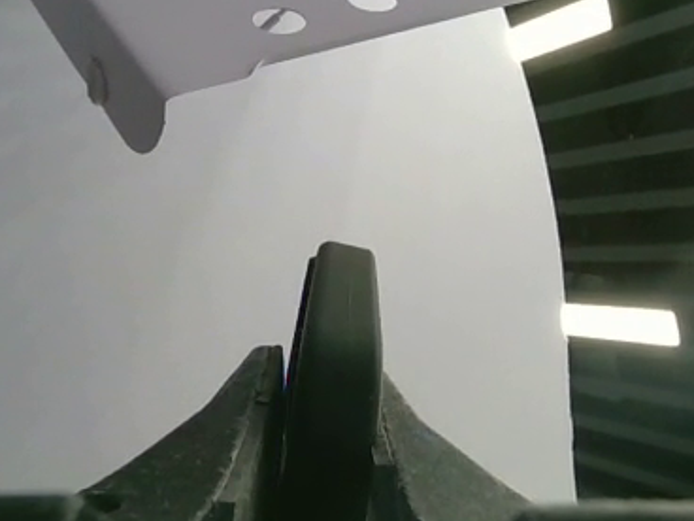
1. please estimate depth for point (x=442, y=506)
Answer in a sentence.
The range from the camera to point (x=442, y=506) is 7.6cm.
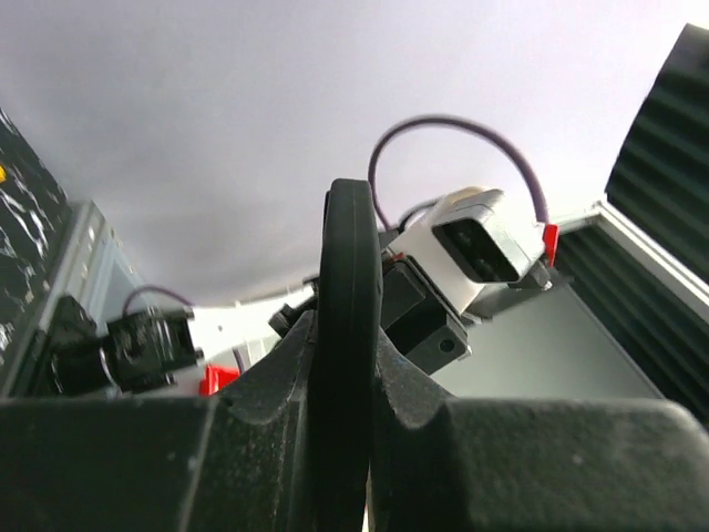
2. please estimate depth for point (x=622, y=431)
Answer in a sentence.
The range from the camera to point (x=622, y=431) is 3.3cm.
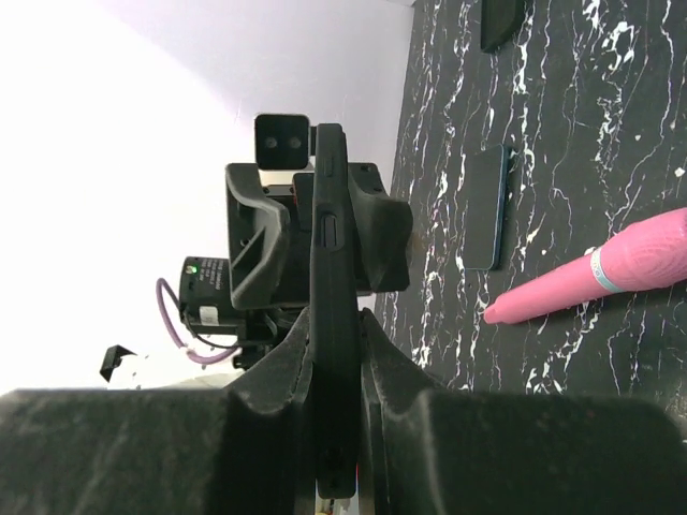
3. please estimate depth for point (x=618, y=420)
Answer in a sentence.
The range from the camera to point (x=618, y=420) is 3.3cm.
